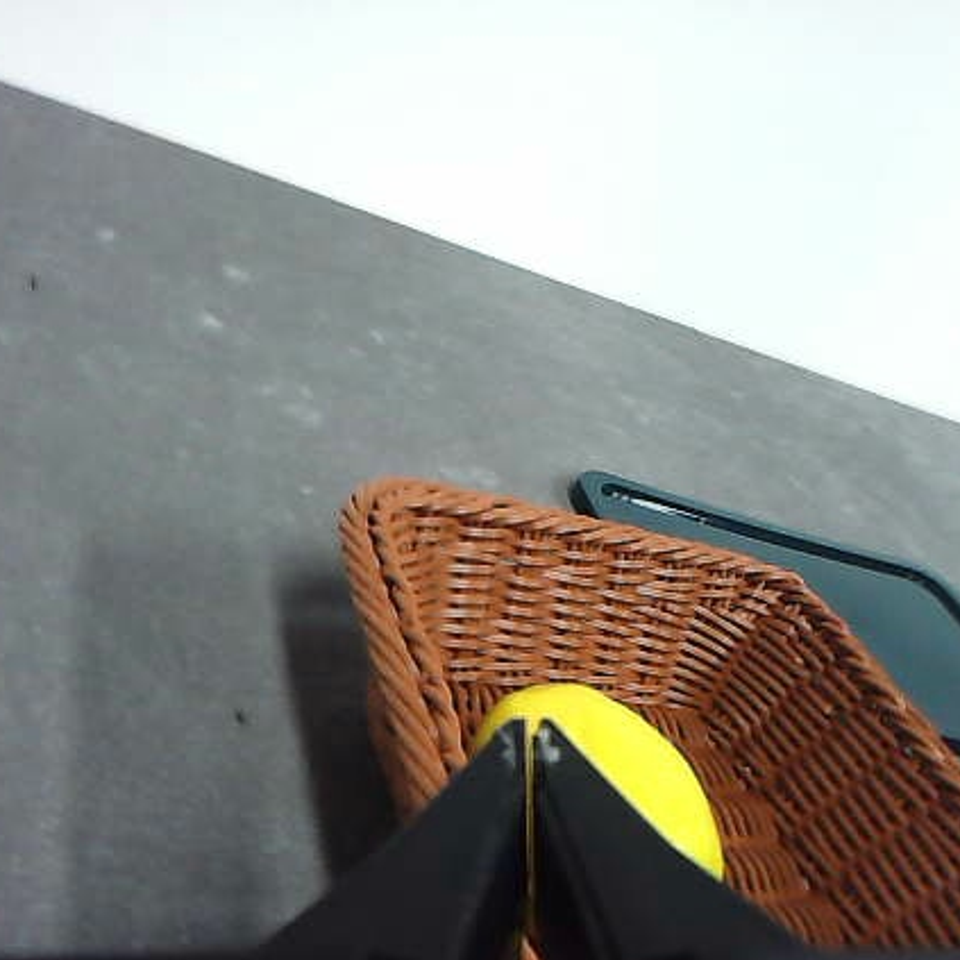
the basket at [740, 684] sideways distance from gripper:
7.8 cm right
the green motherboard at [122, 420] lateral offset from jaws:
No green motherboard in view
